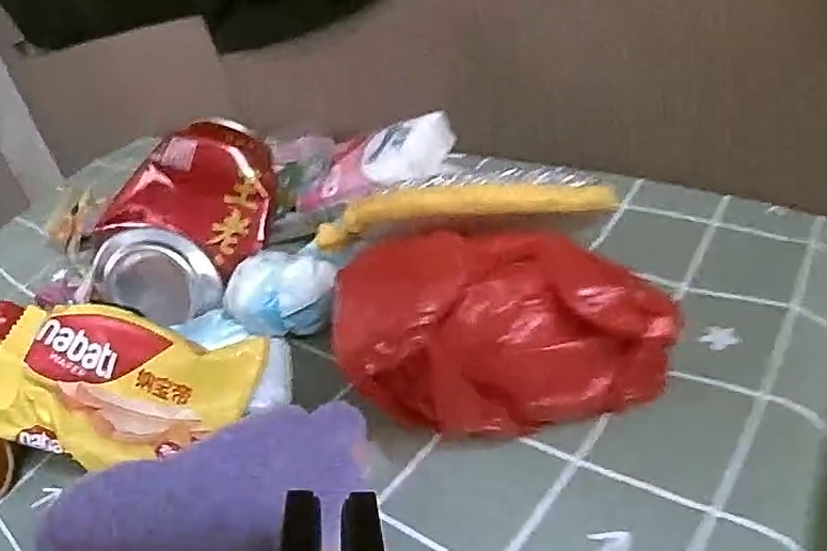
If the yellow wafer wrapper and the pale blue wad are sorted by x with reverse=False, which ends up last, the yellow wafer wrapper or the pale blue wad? The pale blue wad
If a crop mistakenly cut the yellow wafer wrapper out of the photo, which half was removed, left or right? Left
